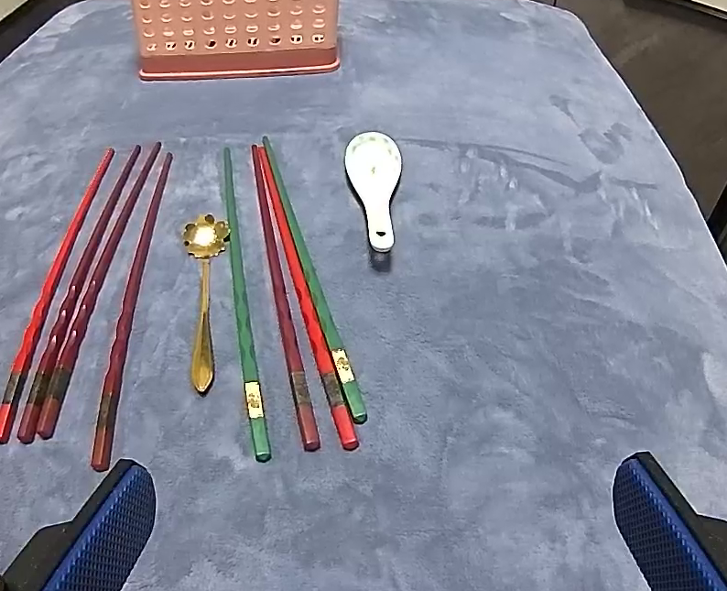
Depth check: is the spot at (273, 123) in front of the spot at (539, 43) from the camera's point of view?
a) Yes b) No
a)

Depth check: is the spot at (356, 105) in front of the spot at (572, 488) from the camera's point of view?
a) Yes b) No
b)

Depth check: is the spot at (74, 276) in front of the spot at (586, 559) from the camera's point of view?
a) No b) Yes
a)

